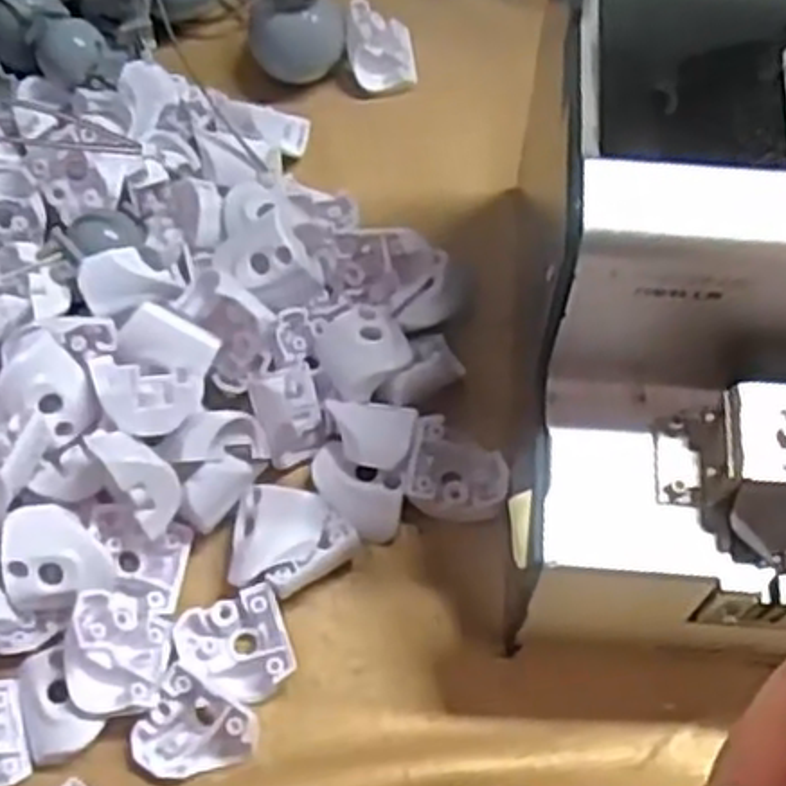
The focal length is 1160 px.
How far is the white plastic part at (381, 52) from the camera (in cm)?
45.7
